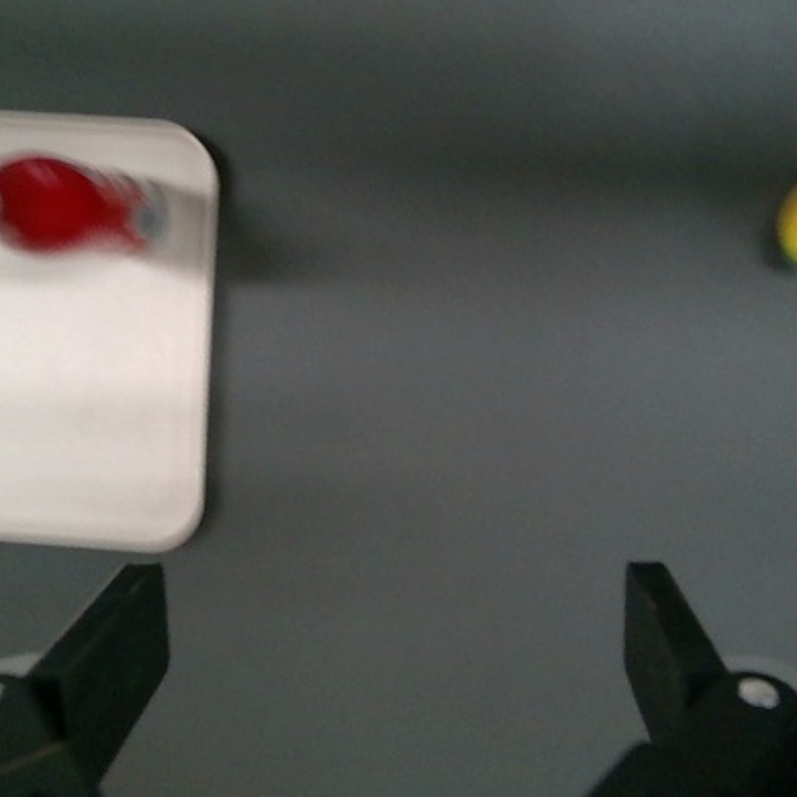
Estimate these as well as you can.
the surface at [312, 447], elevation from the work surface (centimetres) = 0.0
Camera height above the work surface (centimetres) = 49.4
